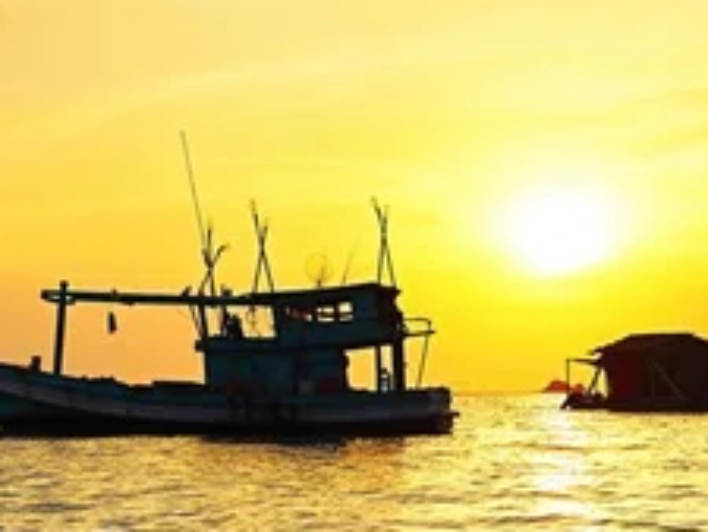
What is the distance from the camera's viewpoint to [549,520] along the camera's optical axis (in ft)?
131

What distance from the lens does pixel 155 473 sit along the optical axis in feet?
196

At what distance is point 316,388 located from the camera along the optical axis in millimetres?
78821

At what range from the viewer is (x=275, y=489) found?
52.1 m

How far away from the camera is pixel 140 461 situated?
68.6 meters

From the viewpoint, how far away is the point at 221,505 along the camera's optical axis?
44757 mm

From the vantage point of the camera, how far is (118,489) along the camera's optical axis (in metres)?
50.8

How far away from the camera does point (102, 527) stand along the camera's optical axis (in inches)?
1470

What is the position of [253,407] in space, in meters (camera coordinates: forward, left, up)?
(78.84, 5.00, -7.03)

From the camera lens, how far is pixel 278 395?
79.0 metres
